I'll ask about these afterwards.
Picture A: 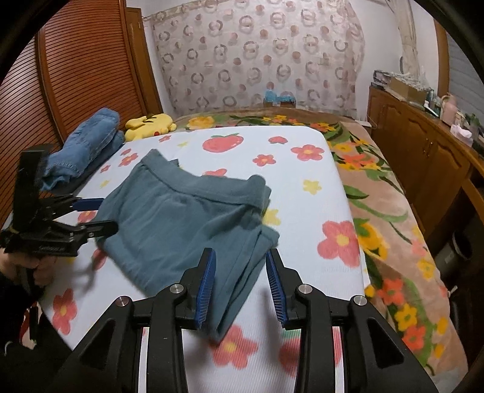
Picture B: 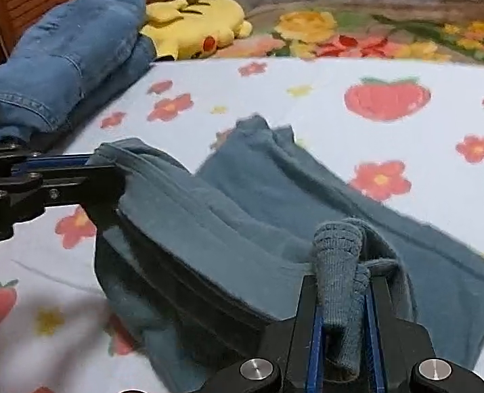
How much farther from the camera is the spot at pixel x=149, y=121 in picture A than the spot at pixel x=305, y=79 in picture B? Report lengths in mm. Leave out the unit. 567
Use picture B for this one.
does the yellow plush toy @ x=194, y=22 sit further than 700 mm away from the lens Yes.
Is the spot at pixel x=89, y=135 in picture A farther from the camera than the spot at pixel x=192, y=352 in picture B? Yes.
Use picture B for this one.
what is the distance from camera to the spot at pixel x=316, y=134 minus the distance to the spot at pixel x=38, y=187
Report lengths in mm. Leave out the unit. 171
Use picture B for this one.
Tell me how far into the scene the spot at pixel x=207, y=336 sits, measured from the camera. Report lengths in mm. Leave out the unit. 212
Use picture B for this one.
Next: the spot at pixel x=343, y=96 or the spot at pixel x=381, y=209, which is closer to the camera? spot at pixel x=381, y=209
